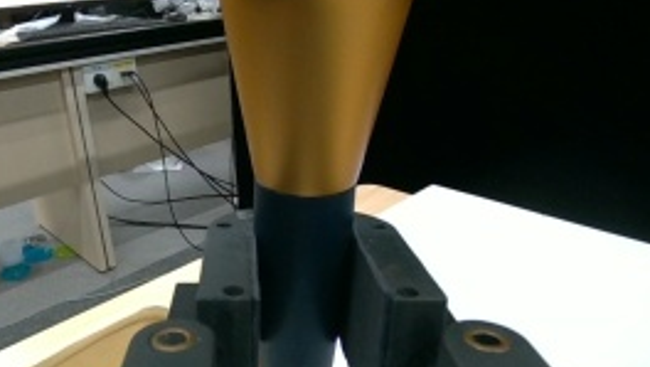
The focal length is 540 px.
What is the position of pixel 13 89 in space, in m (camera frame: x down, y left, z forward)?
(-0.253, 0.831, 1.346)

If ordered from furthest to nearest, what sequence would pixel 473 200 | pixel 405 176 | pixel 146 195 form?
pixel 146 195 → pixel 405 176 → pixel 473 200

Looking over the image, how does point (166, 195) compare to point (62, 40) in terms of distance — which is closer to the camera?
point (62, 40)

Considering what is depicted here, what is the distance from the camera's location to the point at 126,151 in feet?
5.427

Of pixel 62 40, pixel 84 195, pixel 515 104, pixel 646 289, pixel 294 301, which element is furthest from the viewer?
pixel 84 195

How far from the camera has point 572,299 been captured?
17.41 inches

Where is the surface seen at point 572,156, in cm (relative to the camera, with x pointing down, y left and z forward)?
(-4.7, -44.7, 105.0)

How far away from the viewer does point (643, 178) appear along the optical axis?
0.982 m

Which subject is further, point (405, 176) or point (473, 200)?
point (405, 176)

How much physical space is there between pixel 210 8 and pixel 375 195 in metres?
1.420

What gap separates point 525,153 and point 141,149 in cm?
114.6

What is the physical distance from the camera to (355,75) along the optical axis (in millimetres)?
65

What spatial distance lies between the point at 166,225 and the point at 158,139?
48.5 cm

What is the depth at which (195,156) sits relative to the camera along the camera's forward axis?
201.9 centimetres

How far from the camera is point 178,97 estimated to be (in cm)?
174.1

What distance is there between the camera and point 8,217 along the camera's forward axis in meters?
2.014

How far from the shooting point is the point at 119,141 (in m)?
1.624

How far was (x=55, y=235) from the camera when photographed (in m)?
1.883

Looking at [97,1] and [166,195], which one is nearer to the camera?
[97,1]

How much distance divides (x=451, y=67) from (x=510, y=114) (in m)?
0.154

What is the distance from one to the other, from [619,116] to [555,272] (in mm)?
614

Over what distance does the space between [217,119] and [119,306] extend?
1.495 metres

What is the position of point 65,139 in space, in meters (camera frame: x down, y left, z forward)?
(-0.132, 0.762, 1.495)
